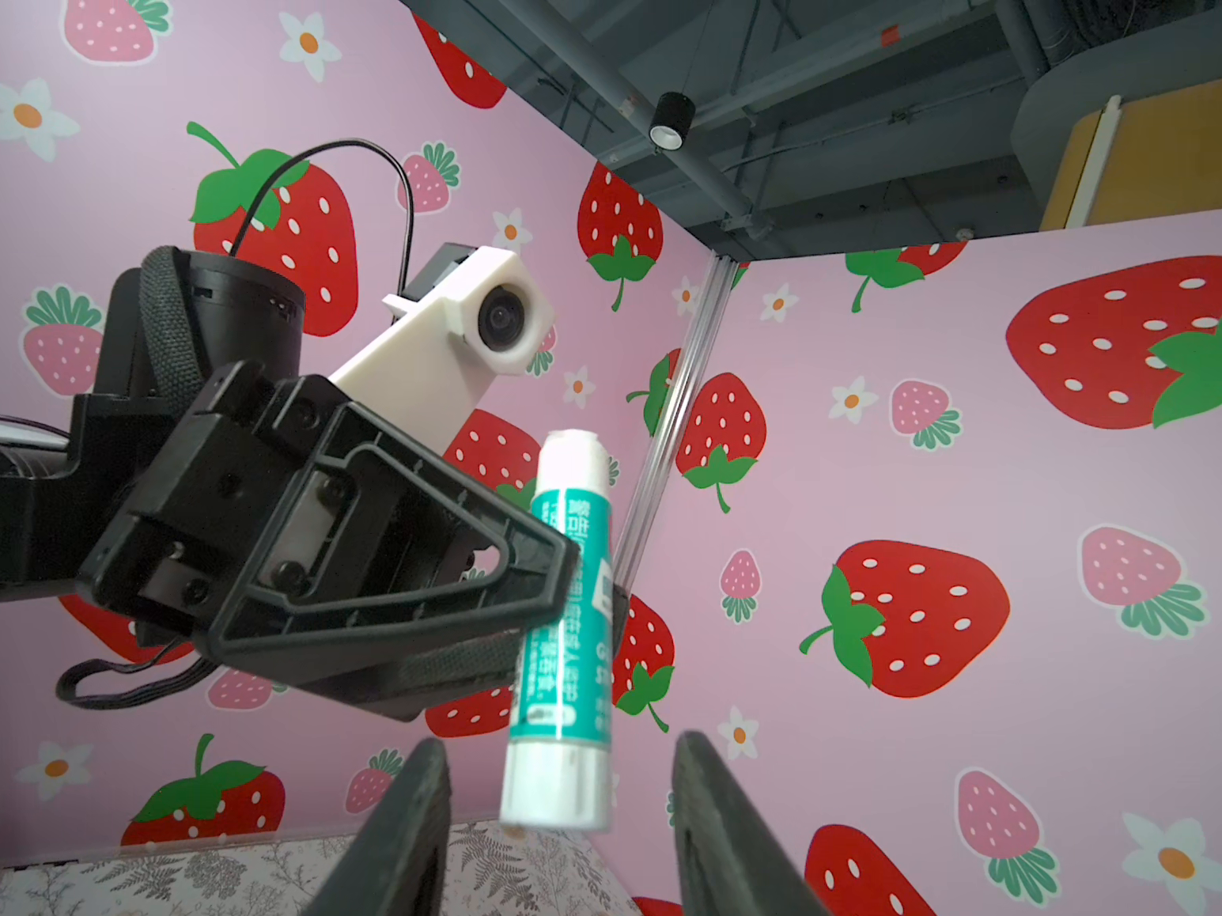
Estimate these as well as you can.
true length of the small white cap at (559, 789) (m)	0.019
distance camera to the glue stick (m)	0.095
